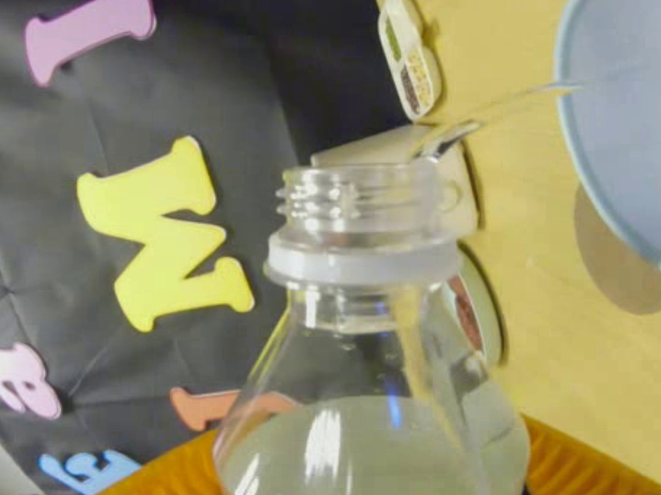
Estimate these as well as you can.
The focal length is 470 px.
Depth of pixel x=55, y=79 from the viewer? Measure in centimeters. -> 71.4 cm
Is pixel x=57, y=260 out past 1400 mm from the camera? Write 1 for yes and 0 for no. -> 0
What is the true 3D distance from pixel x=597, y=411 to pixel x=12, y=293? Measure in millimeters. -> 1024 mm
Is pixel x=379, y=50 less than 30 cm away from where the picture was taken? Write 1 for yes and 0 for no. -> 0
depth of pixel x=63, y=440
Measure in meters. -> 0.937 m
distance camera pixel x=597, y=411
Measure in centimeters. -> 37.4 cm
